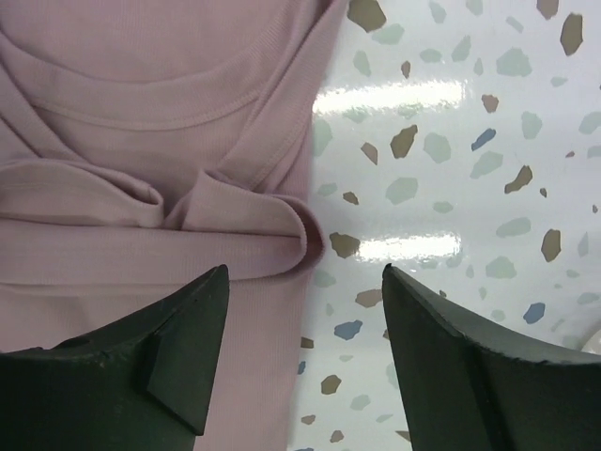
Looking at this photo, is the point at [377, 361] or the point at [507, 433] farther from where the picture was taken? point at [377, 361]
Next, the distance between the point at [474, 374] and the point at [507, 433]. I need it in centimetres. Digits only. 1.0
How far into the scene is the point at [223, 346], counting from the camera, in centimetres? Digits only. 23.9
What's the camera's distance to the point at [127, 89], in centimetres? Digits only. 20.1
Need depth of the point at [284, 234] from the camera. I need it in centimetres. Digits only. 19.8
Checking: how far is the point at [244, 340] from my camera right now, in centimetres? Digits only. 23.8
